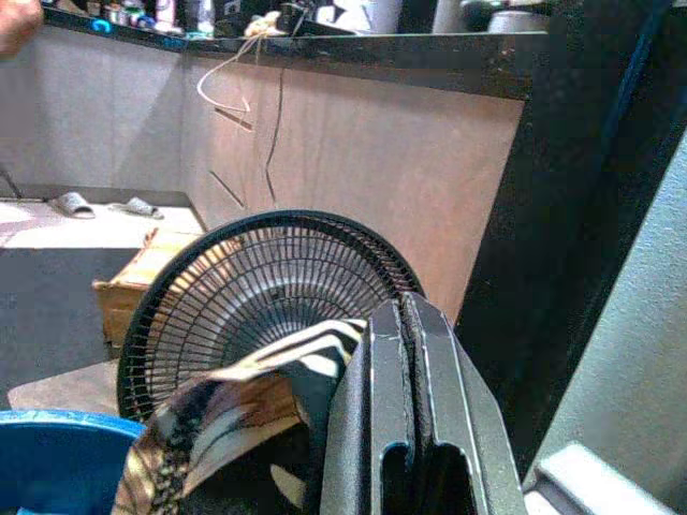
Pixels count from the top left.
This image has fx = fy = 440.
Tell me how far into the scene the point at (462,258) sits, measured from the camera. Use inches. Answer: 22.7
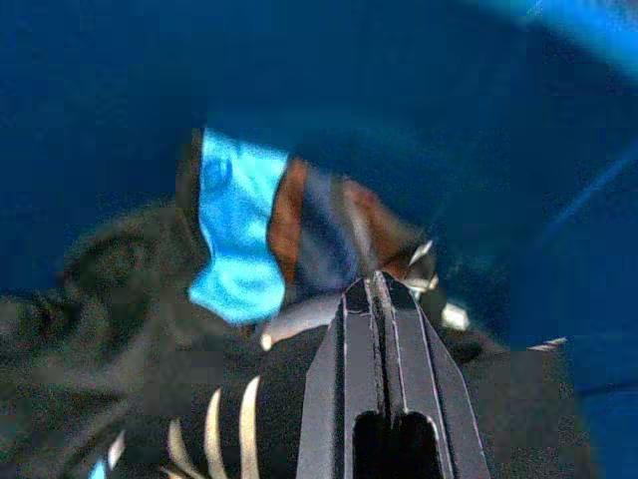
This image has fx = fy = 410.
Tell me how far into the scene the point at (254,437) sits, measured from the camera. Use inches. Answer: 4.0
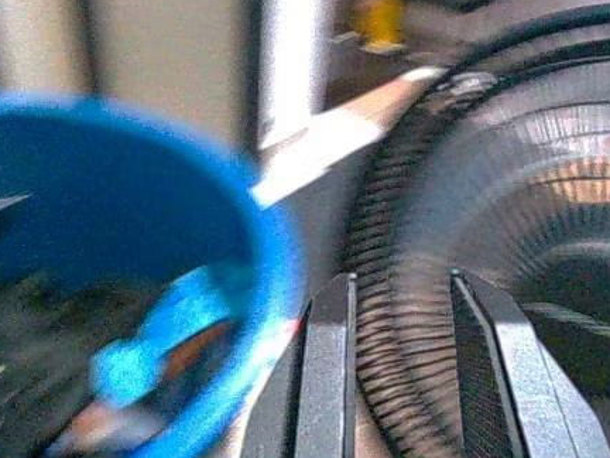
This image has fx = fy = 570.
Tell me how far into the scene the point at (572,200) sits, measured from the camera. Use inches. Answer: 12.8
